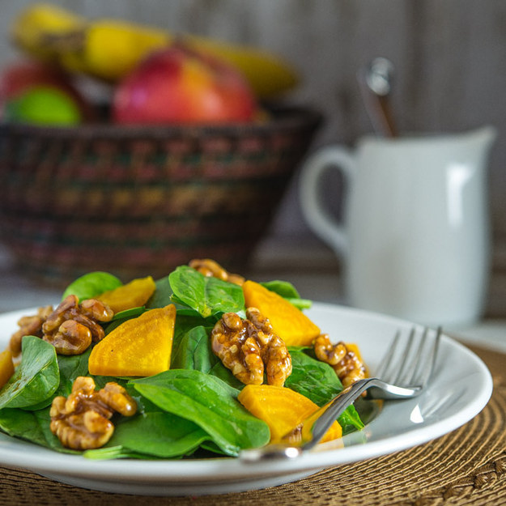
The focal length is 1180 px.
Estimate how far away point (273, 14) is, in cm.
98.0
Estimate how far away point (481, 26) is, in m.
0.949
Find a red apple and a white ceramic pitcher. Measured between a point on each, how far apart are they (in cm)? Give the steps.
Red apple: at (182, 90), depth ≈ 79.6 cm
White ceramic pitcher: at (410, 223), depth ≈ 75.9 cm
Gap in the image plane ≈ 17.5 cm
Depth gap = 79.6 − 75.9 = 3.7 cm
Straight-line distance = √(gap in the image plane² + depth gap²) = √(17.5² + 3.7²) = 17.9 cm
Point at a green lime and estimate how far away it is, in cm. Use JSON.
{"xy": [43, 108], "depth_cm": 82.1}
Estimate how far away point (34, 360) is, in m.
0.518
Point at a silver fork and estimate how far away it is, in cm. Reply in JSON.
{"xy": [390, 385], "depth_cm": 53.1}
